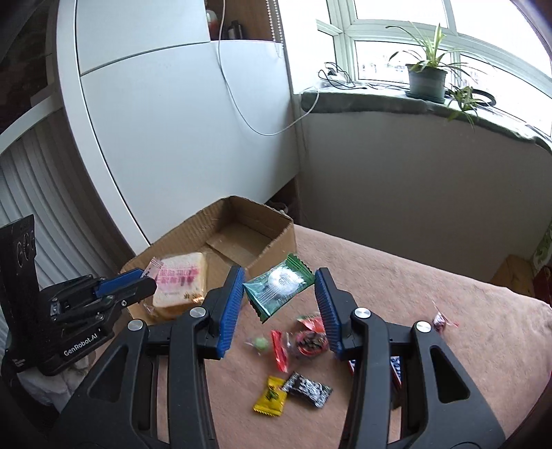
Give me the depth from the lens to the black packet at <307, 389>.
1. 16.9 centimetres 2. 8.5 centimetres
1. 16.9 centimetres
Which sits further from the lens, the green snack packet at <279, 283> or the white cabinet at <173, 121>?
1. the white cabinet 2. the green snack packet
1. the white cabinet
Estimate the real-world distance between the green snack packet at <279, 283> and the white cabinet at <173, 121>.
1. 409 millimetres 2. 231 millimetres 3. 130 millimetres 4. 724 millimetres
1. 409 millimetres
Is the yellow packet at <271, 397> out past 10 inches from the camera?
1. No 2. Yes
1. No
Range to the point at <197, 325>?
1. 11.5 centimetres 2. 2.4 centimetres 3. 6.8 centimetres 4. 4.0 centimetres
3. 6.8 centimetres
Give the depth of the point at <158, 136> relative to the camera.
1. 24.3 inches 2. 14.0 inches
2. 14.0 inches
